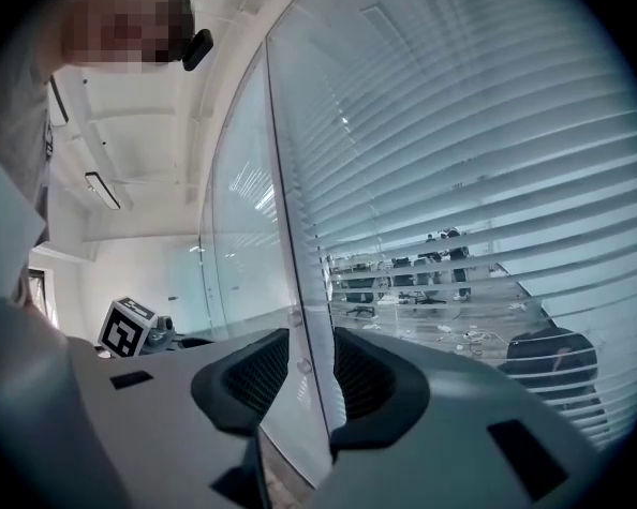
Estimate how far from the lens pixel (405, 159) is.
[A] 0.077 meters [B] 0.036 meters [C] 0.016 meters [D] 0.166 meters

[D] 0.166 meters

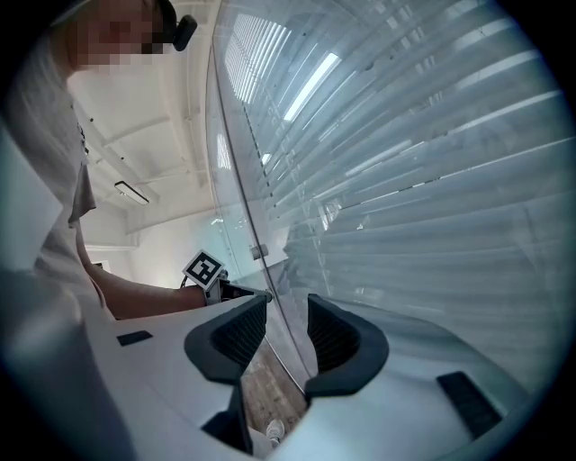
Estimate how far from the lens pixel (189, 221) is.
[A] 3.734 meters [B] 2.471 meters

[A] 3.734 meters

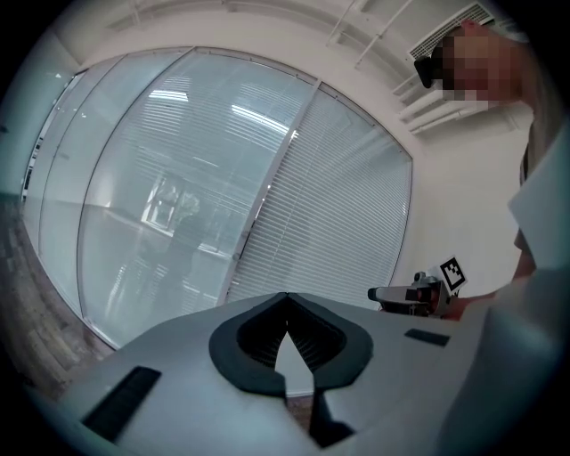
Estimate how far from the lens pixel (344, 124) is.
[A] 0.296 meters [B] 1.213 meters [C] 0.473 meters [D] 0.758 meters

[D] 0.758 meters

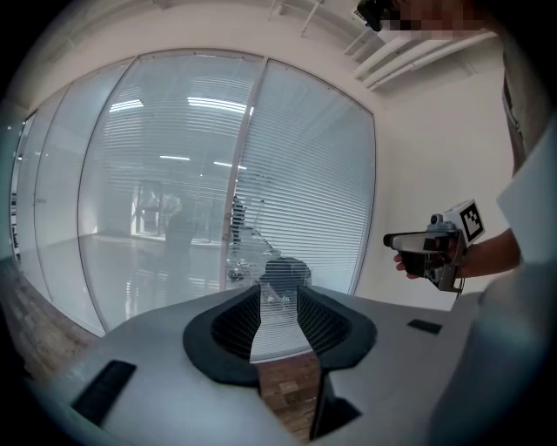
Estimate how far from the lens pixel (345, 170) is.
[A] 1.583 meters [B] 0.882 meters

[B] 0.882 meters

